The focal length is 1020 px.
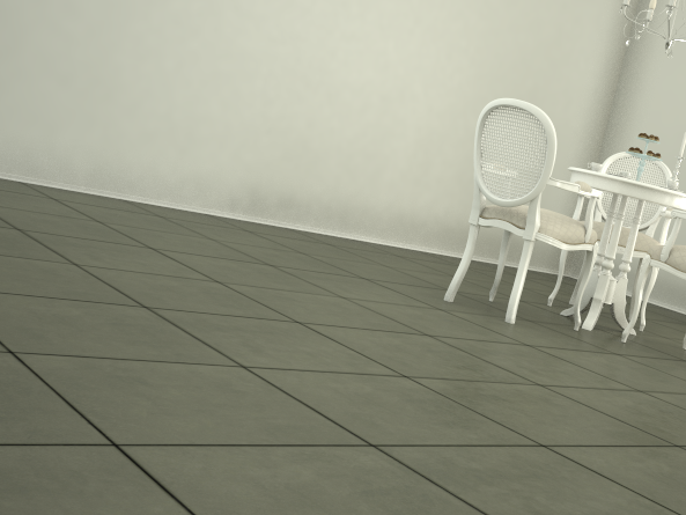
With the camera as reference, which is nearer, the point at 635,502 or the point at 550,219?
the point at 635,502

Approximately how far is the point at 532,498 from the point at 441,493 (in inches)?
9.4

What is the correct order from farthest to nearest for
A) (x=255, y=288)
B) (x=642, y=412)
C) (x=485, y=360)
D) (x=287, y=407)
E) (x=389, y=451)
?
(x=255, y=288), (x=485, y=360), (x=642, y=412), (x=287, y=407), (x=389, y=451)

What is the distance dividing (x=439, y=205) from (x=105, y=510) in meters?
6.34

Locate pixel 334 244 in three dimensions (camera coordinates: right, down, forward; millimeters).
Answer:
(-49, -84, 6698)

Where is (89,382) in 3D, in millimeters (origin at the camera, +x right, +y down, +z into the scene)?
(-553, 273, 2324)

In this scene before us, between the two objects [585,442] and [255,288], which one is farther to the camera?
[255,288]

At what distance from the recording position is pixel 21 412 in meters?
2.02

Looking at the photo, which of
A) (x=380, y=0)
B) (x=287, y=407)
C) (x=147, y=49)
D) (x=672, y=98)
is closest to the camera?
(x=287, y=407)

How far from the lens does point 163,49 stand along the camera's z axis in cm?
629

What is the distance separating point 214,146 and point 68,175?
0.95 metres

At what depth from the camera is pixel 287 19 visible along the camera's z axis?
22.0 feet

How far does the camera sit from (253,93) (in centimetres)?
671

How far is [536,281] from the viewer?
7564 mm

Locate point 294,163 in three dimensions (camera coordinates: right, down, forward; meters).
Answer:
(-0.33, -0.64, 7.01)

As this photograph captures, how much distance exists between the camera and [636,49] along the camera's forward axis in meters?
8.59

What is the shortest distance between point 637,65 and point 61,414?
745 cm

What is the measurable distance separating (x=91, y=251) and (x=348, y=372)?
1517 millimetres

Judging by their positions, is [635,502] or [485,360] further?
[485,360]

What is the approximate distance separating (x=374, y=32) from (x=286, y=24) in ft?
2.36

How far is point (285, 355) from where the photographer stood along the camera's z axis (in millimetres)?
3046

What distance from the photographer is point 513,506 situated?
212cm

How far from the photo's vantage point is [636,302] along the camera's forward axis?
518 centimetres
